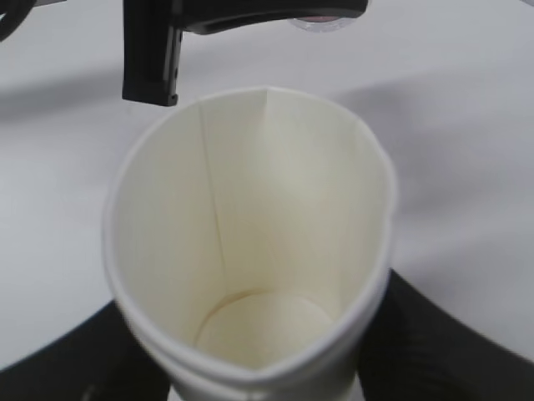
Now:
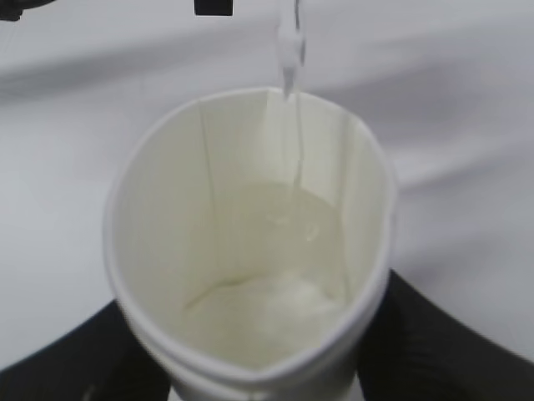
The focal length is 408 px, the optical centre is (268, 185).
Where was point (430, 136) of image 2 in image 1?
[411, 151]
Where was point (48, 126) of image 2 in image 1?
[34, 147]
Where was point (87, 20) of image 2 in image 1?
[73, 40]
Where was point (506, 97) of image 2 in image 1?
[485, 111]
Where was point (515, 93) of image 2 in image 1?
[493, 107]
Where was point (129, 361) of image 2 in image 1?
on the gripper
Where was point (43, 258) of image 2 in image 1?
[29, 281]
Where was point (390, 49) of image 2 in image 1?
[372, 66]
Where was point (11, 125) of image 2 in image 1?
out of view
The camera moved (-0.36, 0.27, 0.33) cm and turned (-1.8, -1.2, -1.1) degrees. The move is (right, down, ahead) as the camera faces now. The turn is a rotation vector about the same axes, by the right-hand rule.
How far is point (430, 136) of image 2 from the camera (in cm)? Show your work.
Same point in image 1: (411, 151)
Lens distortion: small
With the camera's turn undone = (411, 151) rotated by (1.8, 1.2, 1.1) degrees = (422, 141)
Shift in x = 422 - 430 = -8 px, too small to triangulate
Estimated depth ≈ 29.4 cm
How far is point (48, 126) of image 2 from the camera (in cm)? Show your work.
Same point in image 1: (34, 147)
Lens distortion: small
With the camera's turn undone = (34, 147) rotated by (1.8, 1.2, 1.1) degrees = (45, 130)
Shift in y = 130 - 126 = 4 px, too small to triangulate
Estimated depth ≈ 35.3 cm
